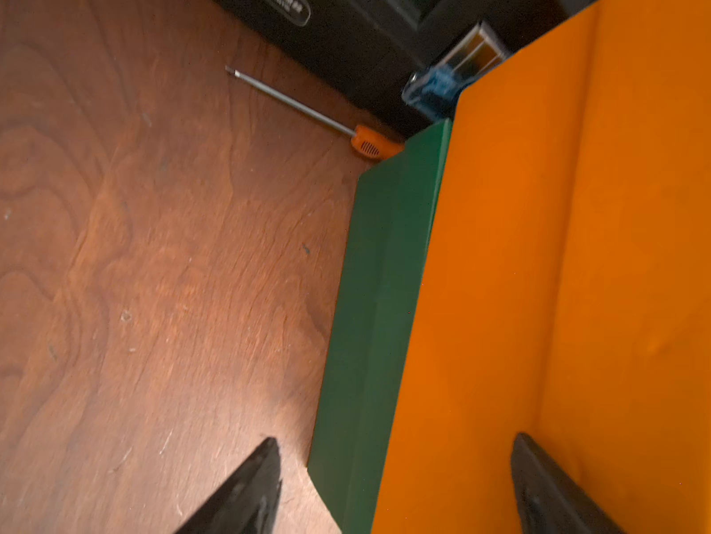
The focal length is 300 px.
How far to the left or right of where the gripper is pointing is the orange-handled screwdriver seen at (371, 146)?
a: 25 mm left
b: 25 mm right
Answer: a
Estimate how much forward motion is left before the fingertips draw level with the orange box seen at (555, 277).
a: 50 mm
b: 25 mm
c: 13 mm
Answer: b
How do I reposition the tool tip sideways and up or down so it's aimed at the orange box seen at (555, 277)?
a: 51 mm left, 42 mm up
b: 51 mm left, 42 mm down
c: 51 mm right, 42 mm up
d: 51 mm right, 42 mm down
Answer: c
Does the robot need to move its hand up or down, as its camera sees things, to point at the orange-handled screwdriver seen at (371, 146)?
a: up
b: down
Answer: a
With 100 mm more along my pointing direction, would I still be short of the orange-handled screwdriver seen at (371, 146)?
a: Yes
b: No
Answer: a
